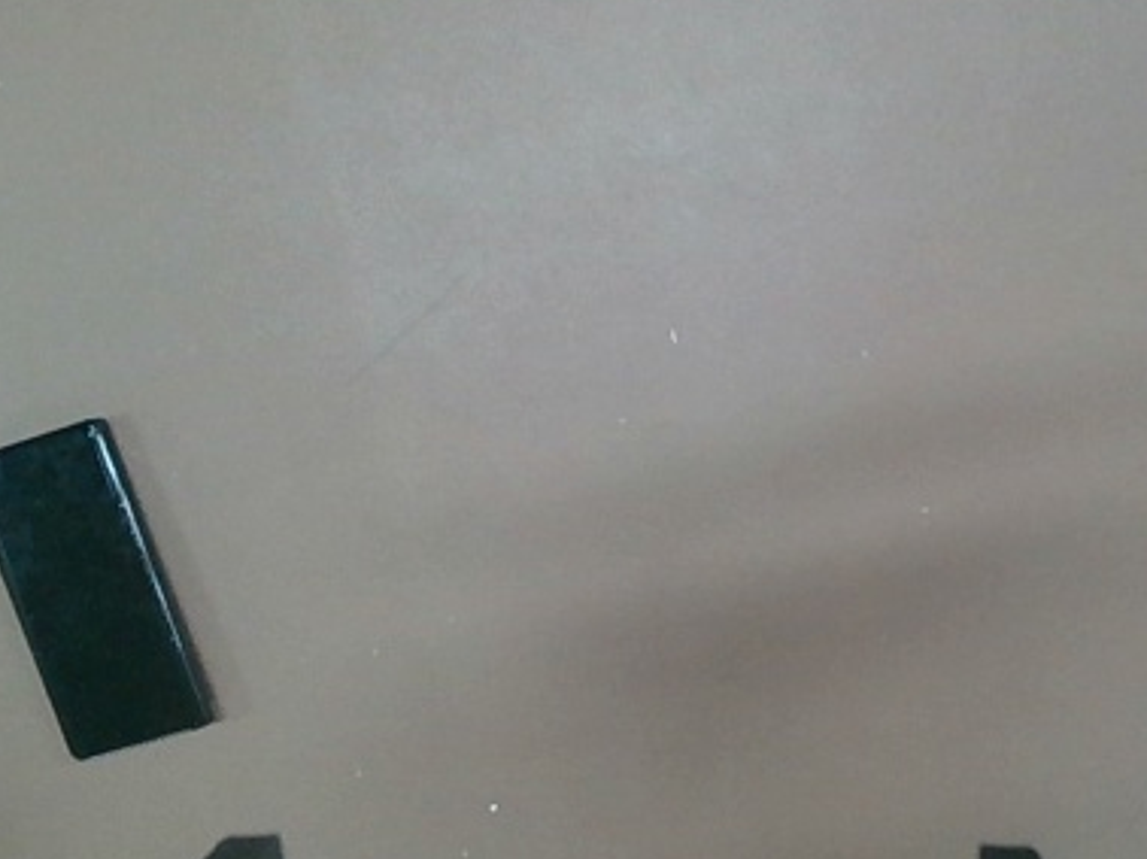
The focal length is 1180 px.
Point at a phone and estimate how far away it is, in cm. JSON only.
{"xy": [89, 587], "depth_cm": 56.6}
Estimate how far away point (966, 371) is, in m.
0.559
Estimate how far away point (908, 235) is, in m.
0.550
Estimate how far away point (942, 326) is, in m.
0.556
